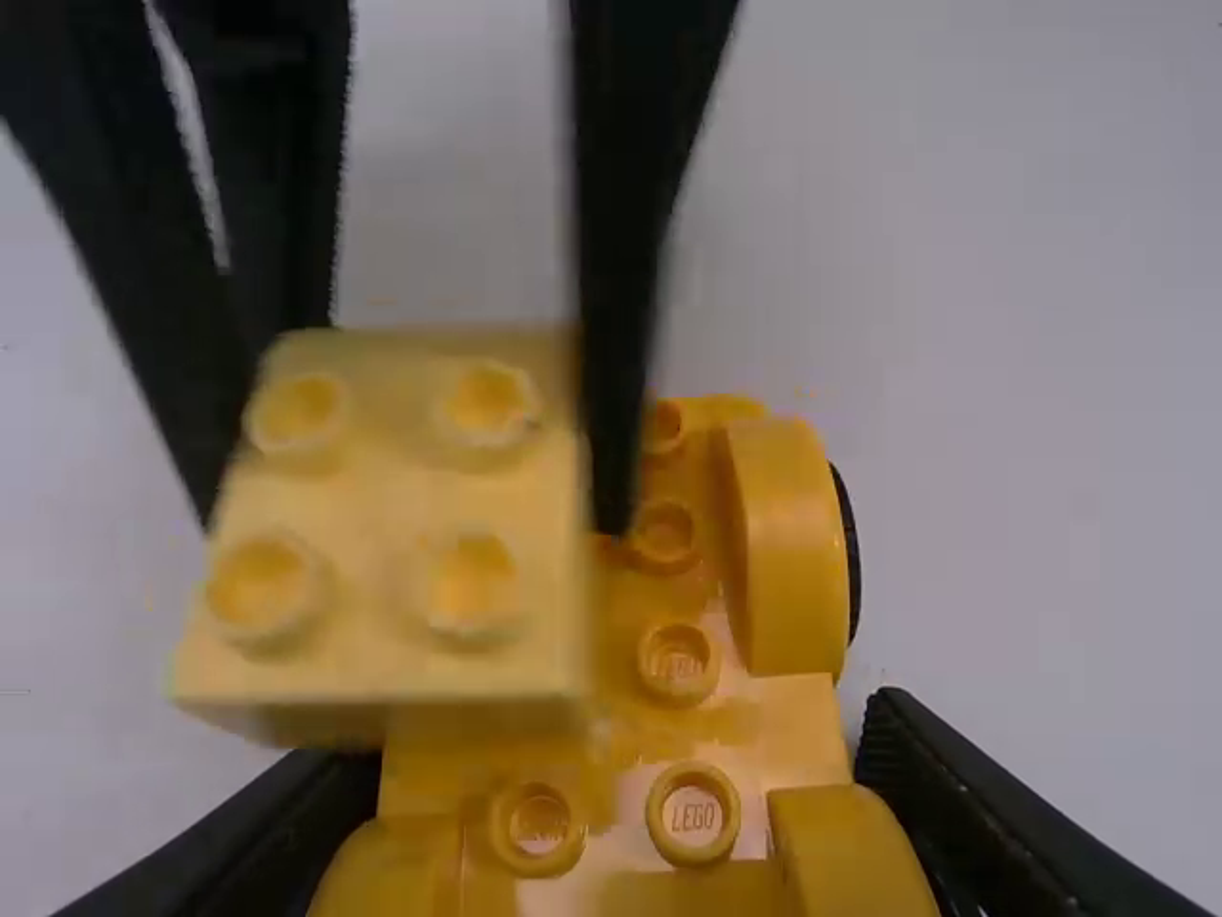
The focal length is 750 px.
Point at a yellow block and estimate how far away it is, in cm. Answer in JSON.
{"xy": [396, 553], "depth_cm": 6.3}
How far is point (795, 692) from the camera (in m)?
0.083
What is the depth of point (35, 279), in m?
0.152
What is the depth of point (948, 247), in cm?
15.4
